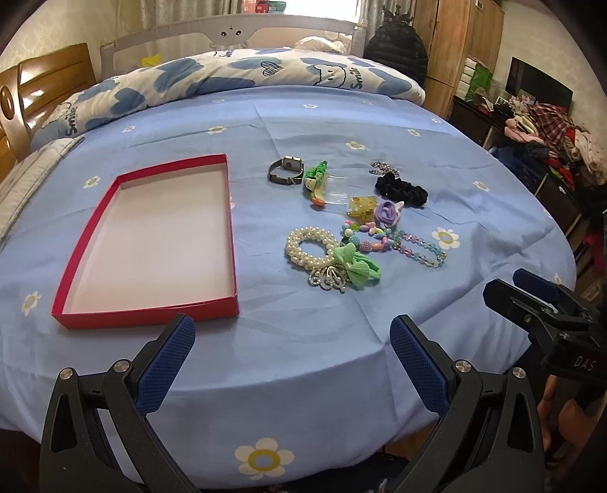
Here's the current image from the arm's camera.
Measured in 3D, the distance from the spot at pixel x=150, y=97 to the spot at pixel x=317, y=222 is 881 mm.
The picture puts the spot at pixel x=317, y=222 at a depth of 290 mm.
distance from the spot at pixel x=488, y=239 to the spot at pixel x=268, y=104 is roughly 704 mm
